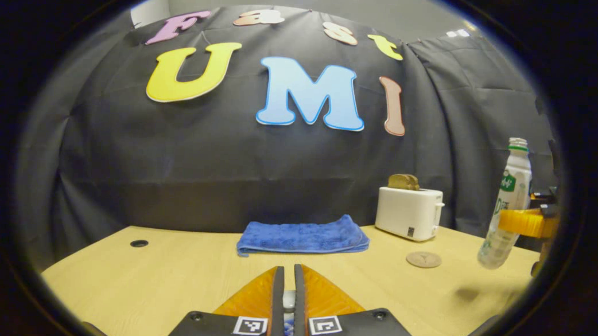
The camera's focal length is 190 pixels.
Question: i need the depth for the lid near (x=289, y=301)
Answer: Somewhere near 7.1 cm.

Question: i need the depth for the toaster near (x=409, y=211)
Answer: Somewhere near 48.2 cm.

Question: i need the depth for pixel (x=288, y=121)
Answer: Somewhere near 57.0 cm.

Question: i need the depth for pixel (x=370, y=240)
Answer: Somewhere near 50.1 cm.

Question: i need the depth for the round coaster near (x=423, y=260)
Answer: Somewhere near 31.7 cm.

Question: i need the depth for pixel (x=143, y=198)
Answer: Somewhere near 44.6 cm.

